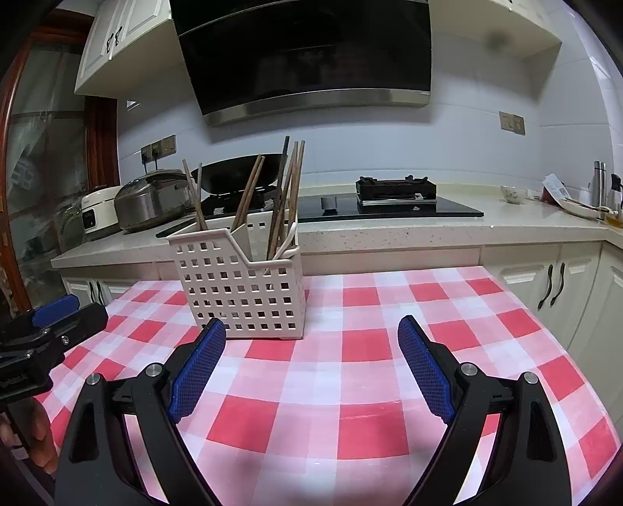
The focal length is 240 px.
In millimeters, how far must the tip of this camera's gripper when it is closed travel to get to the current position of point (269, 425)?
124

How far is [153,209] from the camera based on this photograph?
28.65 inches

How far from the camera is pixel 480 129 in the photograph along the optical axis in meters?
0.770

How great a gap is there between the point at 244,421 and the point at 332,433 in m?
0.079

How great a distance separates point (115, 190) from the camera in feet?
2.720

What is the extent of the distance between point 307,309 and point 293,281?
0.110 metres

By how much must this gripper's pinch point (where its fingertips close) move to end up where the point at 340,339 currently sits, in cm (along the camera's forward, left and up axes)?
(15.1, -3.2, -6.3)

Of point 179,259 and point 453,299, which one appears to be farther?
point 453,299

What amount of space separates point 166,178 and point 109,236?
1.612 ft

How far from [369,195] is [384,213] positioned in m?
0.134

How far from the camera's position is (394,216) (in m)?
0.459

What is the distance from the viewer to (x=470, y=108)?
2.437 ft

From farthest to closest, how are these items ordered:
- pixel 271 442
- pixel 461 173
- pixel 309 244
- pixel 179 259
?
1. pixel 461 173
2. pixel 309 244
3. pixel 179 259
4. pixel 271 442

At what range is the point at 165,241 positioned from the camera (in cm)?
48.2

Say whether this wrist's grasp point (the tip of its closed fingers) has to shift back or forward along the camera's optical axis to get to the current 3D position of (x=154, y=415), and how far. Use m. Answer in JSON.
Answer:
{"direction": "back", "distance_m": 0.082}

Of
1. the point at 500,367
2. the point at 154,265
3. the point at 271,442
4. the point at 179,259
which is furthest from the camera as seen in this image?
the point at 154,265

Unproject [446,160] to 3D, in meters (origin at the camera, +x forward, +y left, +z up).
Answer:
(0.853, -0.571, 0.414)

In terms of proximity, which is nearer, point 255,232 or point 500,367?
point 500,367

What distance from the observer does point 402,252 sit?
417 millimetres

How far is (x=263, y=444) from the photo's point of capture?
151 mm

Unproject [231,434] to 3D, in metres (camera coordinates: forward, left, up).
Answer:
(0.159, 0.070, -0.155)

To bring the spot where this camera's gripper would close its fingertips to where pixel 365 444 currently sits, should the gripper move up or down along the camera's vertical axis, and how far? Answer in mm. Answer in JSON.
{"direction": "down", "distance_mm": 111}

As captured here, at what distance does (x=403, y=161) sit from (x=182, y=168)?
1.012 meters

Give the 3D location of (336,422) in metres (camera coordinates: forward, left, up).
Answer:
(0.169, -0.020, -0.141)

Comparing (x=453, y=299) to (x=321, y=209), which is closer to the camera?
(x=453, y=299)

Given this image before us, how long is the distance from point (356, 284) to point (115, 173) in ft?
4.855

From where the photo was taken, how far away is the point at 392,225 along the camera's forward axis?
1.296ft
